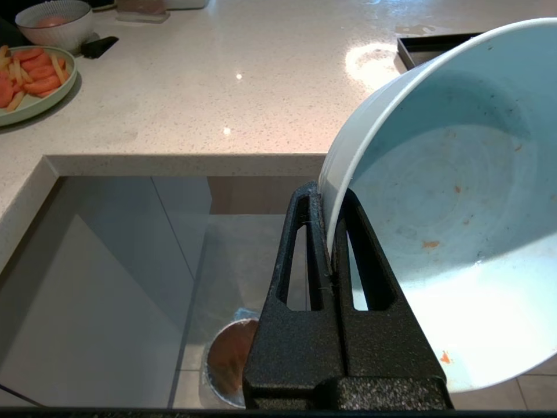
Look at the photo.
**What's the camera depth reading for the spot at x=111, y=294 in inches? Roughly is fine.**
25

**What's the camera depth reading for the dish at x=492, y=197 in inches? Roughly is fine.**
8

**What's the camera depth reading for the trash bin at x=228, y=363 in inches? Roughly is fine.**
34

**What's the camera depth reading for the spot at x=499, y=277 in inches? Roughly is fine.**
8

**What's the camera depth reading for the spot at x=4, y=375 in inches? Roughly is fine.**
16

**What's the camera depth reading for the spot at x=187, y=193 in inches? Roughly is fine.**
40

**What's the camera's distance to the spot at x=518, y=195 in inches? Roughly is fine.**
8

